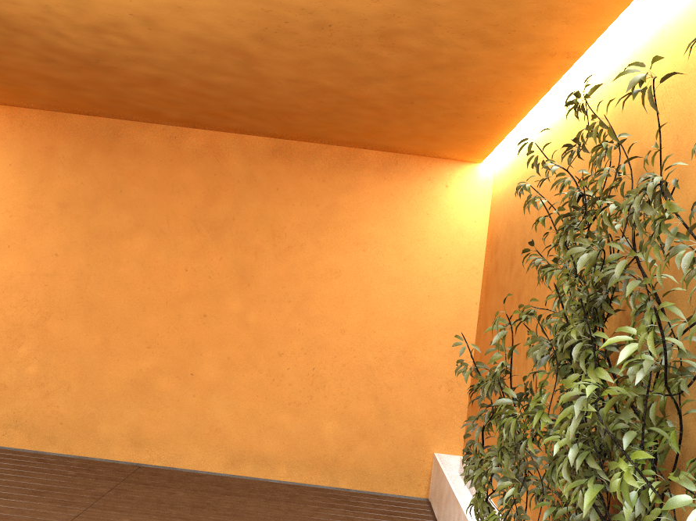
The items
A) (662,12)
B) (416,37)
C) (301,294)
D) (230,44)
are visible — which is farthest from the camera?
(301,294)

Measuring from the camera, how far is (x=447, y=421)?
6.08 metres

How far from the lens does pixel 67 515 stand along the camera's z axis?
4.60 metres

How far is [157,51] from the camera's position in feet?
13.9

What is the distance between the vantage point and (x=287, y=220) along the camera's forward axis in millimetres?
6193

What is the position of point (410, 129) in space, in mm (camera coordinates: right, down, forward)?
(483, -1006, 5310)

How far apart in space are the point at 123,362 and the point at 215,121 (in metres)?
2.27

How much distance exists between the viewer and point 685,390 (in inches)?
69.2

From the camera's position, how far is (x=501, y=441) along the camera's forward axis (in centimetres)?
264

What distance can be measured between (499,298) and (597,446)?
311cm

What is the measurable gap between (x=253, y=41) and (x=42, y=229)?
3.37m

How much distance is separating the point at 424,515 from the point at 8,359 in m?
3.83

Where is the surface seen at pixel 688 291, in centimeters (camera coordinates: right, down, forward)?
(113, 10, 229)

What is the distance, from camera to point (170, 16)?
11.9 feet

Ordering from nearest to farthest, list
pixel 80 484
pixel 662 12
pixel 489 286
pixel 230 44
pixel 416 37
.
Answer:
pixel 662 12 < pixel 416 37 < pixel 230 44 < pixel 80 484 < pixel 489 286

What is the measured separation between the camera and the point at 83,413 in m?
6.12

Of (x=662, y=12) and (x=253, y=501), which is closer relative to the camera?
(x=662, y=12)

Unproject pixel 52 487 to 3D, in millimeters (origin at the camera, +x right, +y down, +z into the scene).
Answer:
(-2170, 1673, 5122)

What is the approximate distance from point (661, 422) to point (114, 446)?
519cm

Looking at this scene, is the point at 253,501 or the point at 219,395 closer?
the point at 253,501

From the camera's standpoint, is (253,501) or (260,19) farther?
(253,501)

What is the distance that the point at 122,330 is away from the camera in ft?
20.2

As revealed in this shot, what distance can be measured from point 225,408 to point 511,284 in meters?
2.76
